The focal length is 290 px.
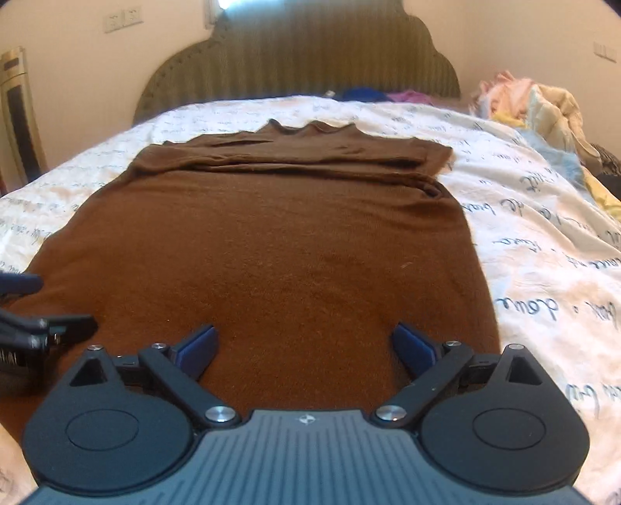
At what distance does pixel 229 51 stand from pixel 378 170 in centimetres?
110.2

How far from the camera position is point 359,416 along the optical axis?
0.056 metres

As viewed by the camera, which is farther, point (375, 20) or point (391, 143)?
point (375, 20)

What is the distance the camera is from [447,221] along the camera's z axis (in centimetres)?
21.3

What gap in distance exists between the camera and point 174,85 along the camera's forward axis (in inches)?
36.57

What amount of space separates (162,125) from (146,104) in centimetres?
57.0

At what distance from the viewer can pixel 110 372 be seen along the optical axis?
66 millimetres

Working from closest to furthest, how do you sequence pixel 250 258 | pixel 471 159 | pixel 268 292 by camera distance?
pixel 268 292
pixel 250 258
pixel 471 159

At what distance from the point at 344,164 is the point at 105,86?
3.752 ft

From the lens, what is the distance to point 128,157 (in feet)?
1.372

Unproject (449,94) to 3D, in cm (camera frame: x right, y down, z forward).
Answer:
(102.5, -119.9, 165.8)

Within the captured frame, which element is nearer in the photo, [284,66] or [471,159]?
[471,159]

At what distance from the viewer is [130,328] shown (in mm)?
141

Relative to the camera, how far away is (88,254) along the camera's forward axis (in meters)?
0.199

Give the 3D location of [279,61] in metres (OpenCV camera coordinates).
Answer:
(-0.127, -0.901, 1.077)

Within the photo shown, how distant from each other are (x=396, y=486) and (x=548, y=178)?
39.3cm

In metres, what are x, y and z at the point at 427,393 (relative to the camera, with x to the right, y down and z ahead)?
(0.031, 0.033, 0.063)

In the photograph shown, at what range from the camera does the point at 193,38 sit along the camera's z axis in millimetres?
879

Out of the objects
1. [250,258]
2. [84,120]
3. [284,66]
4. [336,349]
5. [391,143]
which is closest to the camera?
[336,349]

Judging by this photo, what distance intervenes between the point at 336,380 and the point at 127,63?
1.312 meters

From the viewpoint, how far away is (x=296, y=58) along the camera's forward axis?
3.614 ft

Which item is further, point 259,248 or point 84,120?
point 84,120

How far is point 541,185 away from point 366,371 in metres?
0.284
